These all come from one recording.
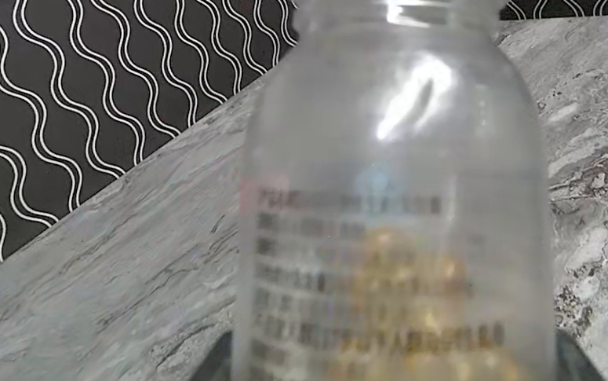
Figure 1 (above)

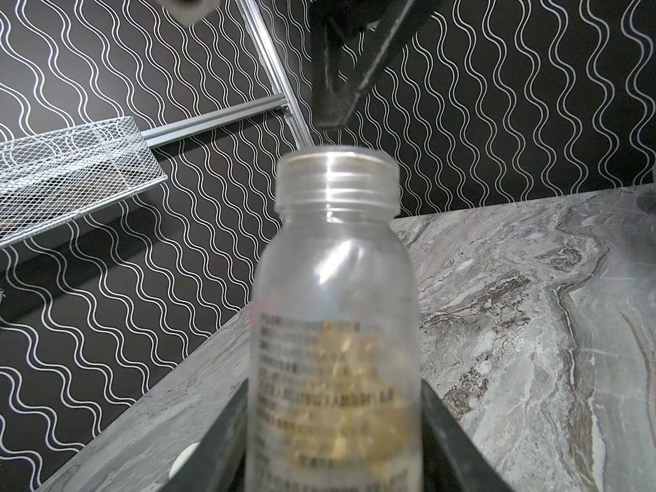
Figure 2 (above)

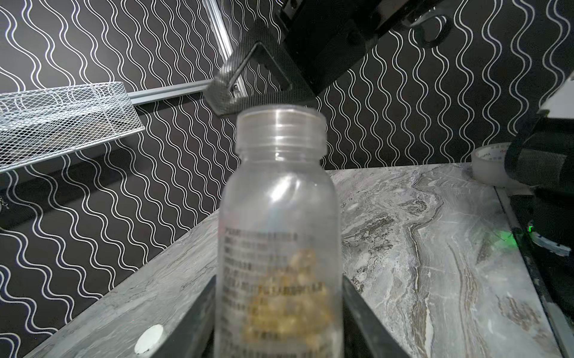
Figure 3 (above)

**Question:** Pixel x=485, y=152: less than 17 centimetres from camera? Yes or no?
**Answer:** No.

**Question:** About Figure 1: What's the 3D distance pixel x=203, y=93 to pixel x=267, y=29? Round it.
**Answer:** Around 14 centimetres.

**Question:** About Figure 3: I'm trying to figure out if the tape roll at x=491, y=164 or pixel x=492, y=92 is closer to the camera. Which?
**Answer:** The tape roll at x=491, y=164.

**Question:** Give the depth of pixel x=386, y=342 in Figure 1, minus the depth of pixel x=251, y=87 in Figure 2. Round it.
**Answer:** -69 centimetres.

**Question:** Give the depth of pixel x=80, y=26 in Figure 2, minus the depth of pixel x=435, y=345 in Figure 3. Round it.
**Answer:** 32 centimetres.

